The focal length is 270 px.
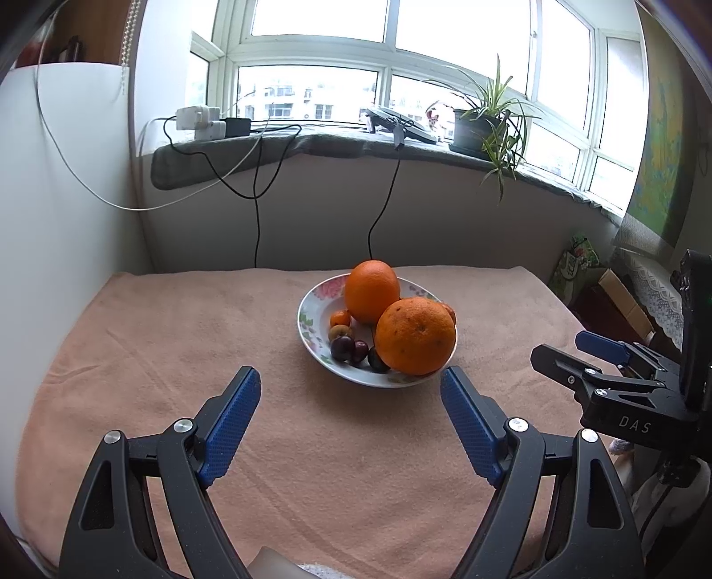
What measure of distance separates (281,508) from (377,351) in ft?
0.524

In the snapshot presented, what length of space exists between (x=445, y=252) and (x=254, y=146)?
1.544 feet

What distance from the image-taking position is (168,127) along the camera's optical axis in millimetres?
415

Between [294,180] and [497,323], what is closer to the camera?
[497,323]

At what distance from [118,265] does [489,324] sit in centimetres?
63.3

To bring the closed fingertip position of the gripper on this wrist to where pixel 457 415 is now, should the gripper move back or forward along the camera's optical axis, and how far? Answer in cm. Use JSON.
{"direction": "back", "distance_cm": 4.0}

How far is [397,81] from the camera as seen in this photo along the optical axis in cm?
96.6

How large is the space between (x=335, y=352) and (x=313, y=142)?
373 mm

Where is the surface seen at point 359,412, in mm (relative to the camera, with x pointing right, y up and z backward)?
(8, -105, -234)

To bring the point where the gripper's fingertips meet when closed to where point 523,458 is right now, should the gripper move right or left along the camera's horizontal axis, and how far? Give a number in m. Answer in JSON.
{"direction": "right", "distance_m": 0.048}

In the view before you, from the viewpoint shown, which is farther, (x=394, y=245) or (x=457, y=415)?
(x=394, y=245)

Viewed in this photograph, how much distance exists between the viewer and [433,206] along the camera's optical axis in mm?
541

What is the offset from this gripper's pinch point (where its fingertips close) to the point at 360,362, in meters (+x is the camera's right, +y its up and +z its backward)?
(0.010, -0.032, -0.141)

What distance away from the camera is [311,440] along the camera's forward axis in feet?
0.677

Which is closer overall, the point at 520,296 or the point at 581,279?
the point at 520,296

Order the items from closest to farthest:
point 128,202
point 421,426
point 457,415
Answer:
point 457,415 → point 421,426 → point 128,202

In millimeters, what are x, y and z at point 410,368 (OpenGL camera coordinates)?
(52, -62, -227)

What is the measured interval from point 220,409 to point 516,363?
33.3 cm

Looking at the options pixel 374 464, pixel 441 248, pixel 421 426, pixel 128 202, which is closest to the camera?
pixel 374 464

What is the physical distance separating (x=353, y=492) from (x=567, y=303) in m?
0.896

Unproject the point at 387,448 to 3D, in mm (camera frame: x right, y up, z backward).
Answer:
(32, -128, -205)

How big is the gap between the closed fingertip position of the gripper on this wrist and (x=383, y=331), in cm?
11.1

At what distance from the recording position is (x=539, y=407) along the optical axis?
0.769 feet

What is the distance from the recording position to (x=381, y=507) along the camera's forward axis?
0.161 meters

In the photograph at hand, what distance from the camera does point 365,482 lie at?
179 millimetres

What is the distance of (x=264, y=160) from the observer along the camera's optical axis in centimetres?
42.9

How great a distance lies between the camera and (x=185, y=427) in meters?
0.067
